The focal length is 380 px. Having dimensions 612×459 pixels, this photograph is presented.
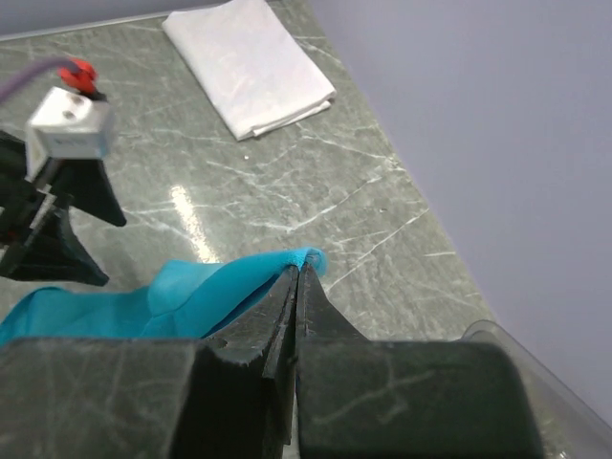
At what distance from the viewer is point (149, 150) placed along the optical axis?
23.67 inches

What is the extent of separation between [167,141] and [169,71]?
14.3 centimetres

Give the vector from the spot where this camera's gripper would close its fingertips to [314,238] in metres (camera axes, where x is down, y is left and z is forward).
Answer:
(0.000, -0.007, 0.470)

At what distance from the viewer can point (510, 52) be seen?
474 mm

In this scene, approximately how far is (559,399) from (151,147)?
76.8cm

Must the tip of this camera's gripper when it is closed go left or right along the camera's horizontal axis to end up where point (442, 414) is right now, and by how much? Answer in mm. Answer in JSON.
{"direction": "right", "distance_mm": 16}

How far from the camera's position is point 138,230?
21.78 inches

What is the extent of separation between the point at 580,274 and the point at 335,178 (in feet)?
1.287

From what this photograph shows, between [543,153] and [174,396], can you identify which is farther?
[543,153]

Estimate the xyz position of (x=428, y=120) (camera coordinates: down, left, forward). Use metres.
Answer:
(-0.180, -0.194, 0.630)

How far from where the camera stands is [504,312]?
0.635 metres

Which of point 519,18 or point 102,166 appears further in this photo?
point 519,18

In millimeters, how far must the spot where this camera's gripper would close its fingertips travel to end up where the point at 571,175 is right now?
459

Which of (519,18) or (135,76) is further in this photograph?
(135,76)

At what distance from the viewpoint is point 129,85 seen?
632 mm

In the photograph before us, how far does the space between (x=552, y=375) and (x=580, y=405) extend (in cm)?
5.2

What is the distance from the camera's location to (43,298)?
0.463 metres

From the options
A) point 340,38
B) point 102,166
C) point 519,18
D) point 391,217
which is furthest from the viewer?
point 340,38

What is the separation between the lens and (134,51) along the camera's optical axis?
65.8 cm

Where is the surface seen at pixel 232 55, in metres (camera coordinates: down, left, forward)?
(-0.312, 0.147, 0.681)

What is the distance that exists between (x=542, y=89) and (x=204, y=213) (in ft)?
1.617

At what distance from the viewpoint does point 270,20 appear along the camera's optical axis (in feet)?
2.426

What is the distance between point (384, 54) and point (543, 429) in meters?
0.685

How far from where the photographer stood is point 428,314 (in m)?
0.624

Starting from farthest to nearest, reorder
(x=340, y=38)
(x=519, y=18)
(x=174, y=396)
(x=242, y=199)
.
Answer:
(x=340, y=38), (x=242, y=199), (x=519, y=18), (x=174, y=396)

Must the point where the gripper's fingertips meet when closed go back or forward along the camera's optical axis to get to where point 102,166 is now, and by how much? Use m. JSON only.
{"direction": "forward", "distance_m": 0.217}

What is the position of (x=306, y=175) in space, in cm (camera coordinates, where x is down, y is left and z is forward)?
(-9.0, 1.2, 65.6)
